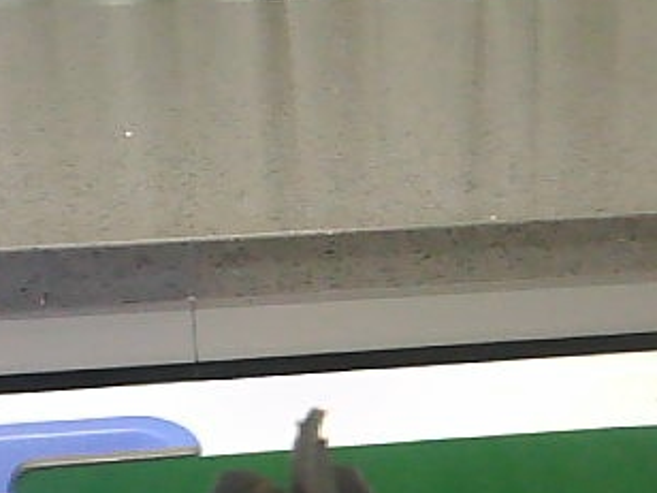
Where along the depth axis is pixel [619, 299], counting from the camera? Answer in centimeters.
Depth: 64.1 cm.
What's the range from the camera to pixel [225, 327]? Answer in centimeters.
That's 61.9 cm.
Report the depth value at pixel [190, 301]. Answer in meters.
0.605 m or so.
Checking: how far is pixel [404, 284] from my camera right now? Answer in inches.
Roughly 24.3 in.
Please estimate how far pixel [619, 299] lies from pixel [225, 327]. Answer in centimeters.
About 23.9 cm apart.
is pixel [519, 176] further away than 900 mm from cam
no
